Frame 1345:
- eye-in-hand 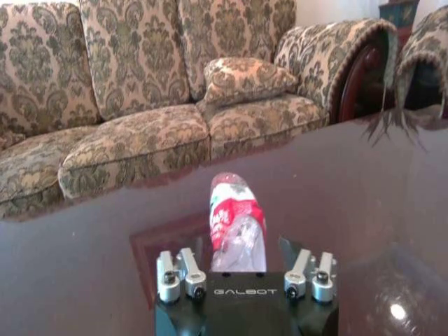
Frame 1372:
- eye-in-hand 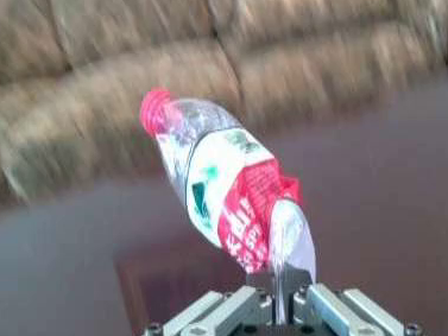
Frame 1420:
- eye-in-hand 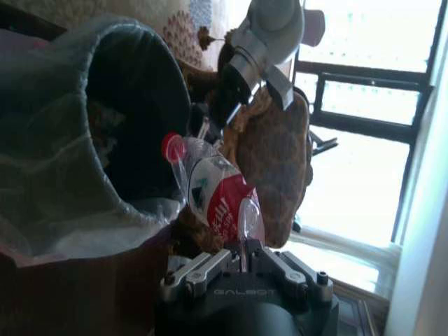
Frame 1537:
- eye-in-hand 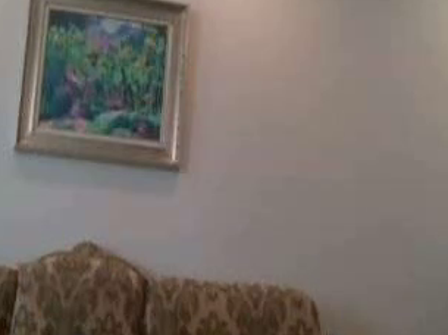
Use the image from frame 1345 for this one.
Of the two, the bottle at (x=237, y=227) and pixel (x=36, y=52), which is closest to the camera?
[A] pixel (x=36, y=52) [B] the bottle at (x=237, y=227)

[B] the bottle at (x=237, y=227)

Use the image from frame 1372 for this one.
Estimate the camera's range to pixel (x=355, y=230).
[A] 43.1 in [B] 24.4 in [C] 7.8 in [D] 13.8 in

[D] 13.8 in

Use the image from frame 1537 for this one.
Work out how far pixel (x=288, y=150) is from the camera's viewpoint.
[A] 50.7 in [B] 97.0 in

[B] 97.0 in

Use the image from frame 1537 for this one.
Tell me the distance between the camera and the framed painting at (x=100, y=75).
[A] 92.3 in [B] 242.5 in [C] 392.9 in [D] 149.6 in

[A] 92.3 in

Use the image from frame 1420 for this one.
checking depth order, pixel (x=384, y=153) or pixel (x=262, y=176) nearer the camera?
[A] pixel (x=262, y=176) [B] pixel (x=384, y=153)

[A] pixel (x=262, y=176)

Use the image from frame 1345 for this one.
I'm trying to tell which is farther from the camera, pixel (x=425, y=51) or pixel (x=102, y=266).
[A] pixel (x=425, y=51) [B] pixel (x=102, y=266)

[A] pixel (x=425, y=51)

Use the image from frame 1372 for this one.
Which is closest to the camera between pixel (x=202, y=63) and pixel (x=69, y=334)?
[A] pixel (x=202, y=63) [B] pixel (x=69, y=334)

[B] pixel (x=69, y=334)

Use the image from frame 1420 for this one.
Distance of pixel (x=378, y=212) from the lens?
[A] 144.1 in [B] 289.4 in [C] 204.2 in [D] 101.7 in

[D] 101.7 in

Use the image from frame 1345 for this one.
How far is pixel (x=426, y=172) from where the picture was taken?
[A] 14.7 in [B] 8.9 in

[A] 14.7 in

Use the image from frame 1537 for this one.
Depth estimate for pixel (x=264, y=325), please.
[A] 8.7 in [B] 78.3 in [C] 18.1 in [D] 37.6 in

[B] 78.3 in

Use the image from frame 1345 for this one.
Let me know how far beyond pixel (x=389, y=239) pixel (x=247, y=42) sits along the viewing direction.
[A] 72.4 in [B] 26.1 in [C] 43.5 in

[C] 43.5 in

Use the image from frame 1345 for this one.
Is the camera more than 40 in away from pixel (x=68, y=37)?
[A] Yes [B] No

[A] Yes

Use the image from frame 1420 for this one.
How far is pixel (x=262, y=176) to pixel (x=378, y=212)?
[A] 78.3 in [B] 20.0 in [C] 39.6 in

[A] 78.3 in

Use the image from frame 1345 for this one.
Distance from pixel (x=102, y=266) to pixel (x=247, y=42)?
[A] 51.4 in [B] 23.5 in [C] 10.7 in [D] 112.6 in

[A] 51.4 in

